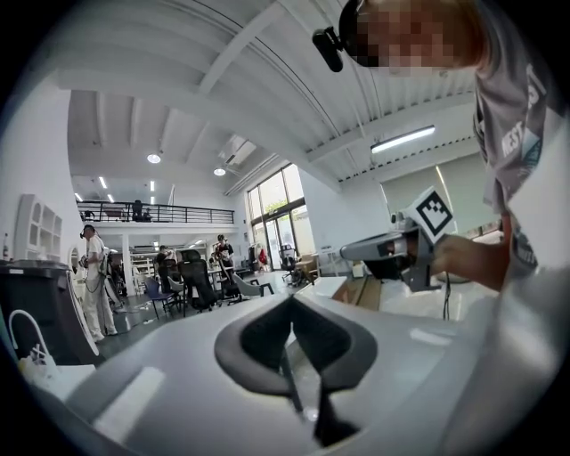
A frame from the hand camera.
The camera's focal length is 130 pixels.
Would you say point (220, 112) or point (313, 141) is farther from the camera?

point (313, 141)

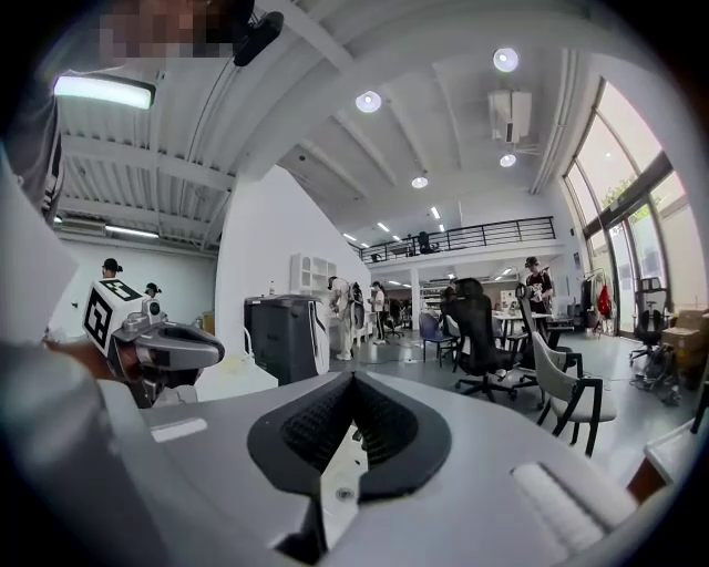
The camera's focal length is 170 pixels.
Would you say point (427, 157) or point (268, 155) is farther from the camera?

point (427, 157)

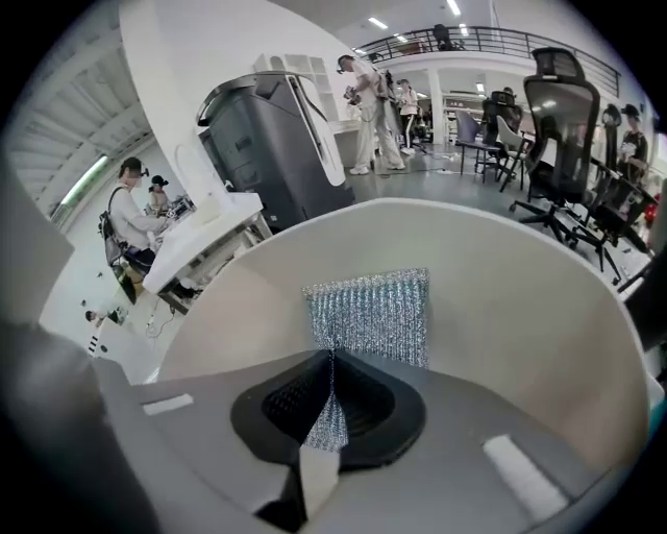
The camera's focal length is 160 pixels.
Would you say point (415, 160) or point (294, 130) is farther from the camera?

point (415, 160)

